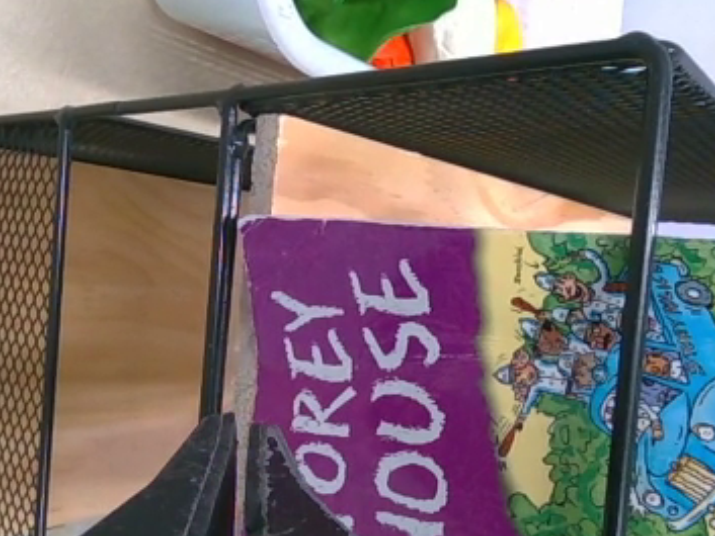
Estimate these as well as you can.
Question: Given point (x=130, y=164) and point (x=347, y=249), return the one farther from the camera.
Answer: point (x=130, y=164)

Question: If you measured straight from point (x=325, y=496) to point (x=537, y=484) with a ruler, what would you get?
Answer: My estimate is 0.048 m.

Question: quick check: point (x=82, y=484) or point (x=325, y=496) closer to cam?
Answer: It looks like point (x=325, y=496) is nearer.

Question: distance from camera to point (x=537, y=484)?
Answer: Roughly 0.143 m from the viewpoint.

Question: In this picture, how far from the camera is point (x=55, y=156)?
Answer: The camera is 0.235 m from point (x=55, y=156).

Question: Distance of point (x=1, y=340) from camera < 0.09 m? (yes/no)
Answer: No

